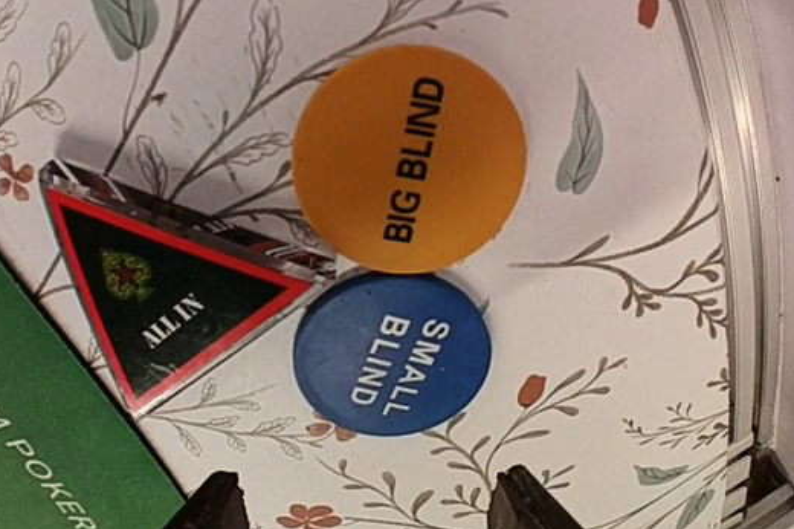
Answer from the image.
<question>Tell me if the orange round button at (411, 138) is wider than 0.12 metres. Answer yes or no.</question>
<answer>No.</answer>
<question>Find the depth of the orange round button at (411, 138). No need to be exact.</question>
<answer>0.10 metres.</answer>
